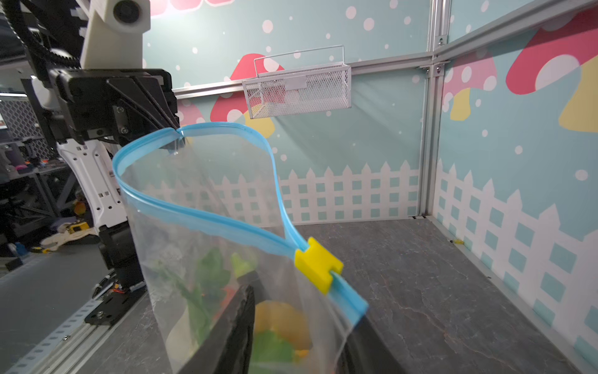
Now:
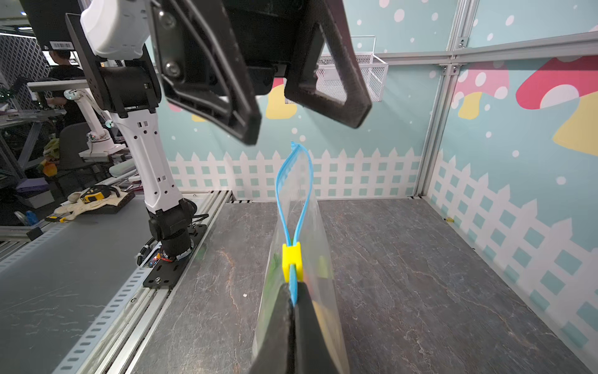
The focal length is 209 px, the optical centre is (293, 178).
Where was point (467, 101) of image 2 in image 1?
[456, 100]
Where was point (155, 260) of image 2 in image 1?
[110, 292]
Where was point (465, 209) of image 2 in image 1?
[474, 226]
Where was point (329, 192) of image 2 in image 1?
[319, 215]
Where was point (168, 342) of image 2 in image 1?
out of view
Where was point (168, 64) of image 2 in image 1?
moved
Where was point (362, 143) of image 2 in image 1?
[349, 159]
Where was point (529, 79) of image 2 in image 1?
[517, 61]
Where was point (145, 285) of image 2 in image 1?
[86, 321]
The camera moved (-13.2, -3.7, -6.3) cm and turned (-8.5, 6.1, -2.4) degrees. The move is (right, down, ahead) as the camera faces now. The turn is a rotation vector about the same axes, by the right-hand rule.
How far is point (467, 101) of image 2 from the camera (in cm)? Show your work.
Match in image 1: (456, 100)
Lens distortion: small
Without the rotation = (456, 100) rotated by (8.5, -6.1, 2.4) degrees = (435, 77)
Parallax in x = 435 - 467 = -32 px
Pixels from centre = 435 - 293 = 142 px
Depth = (focal length · move right - pixels from centre · move ahead) / parallax = (209 · (-13.2) - 142 · (-6.3)) / (-32) = (-2758.8 - (-894.6)) / (-32) = -1864.2 / (-32) = 58.3 cm
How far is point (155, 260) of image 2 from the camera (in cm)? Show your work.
Match in image 1: (110, 292)
Lens distortion: small, but non-square pixels can throw off triangulation
Depth by eye ≈ 53.0 cm
